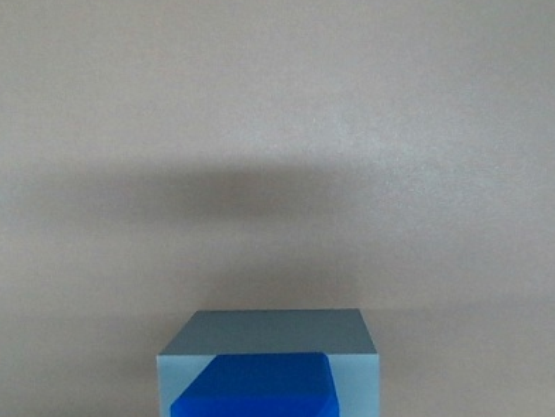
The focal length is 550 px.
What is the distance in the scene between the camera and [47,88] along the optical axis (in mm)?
301

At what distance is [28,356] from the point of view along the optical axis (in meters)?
0.308

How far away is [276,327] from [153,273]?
82mm

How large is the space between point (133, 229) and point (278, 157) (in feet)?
0.292

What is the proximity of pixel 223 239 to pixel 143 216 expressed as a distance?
4.6 centimetres

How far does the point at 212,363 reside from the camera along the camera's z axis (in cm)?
17.9

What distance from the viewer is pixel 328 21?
29.2cm

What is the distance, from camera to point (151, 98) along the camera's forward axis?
0.979 ft

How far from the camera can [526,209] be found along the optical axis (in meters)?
0.290

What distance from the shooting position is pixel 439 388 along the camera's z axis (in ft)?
0.971

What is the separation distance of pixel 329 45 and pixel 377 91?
0.113ft

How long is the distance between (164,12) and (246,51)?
48 mm

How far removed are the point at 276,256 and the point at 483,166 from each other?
12.2 centimetres

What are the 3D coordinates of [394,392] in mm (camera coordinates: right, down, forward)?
(66, 104, 297)

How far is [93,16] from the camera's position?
298 mm

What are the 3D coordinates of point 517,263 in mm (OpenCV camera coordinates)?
(131, 30, 291)

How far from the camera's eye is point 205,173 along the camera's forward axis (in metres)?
0.299

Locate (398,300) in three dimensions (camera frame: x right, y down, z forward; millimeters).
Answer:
(67, 51, 296)
